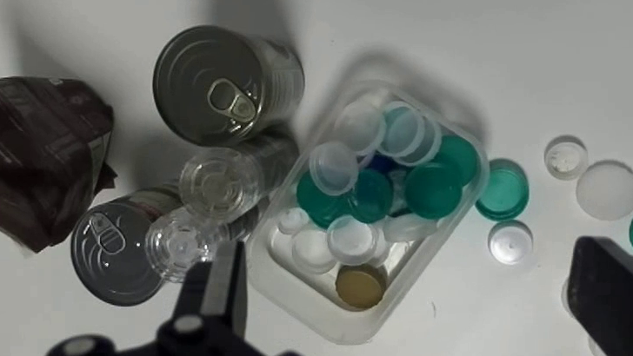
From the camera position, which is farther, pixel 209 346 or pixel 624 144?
pixel 624 144

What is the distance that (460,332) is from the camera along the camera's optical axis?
1.548ft

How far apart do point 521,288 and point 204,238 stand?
0.245m

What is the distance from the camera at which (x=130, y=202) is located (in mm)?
408

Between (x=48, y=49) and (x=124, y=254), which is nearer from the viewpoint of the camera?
(x=124, y=254)

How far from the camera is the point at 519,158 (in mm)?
440

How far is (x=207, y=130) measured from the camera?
37.6cm

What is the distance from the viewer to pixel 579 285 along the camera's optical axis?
6.30 inches

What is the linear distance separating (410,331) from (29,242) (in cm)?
29.3

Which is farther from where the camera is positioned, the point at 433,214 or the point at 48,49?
the point at 48,49

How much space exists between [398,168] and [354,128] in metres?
0.044

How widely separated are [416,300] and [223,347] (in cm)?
38.8

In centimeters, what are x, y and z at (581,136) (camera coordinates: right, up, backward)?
(18.6, 2.9, -42.9)

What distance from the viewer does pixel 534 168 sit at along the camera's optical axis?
440 millimetres

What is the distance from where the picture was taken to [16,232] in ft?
1.127

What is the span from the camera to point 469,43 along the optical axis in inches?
17.08

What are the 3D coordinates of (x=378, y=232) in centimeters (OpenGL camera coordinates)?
(4.7, -4.2, -45.6)

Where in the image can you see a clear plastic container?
(319, 320)
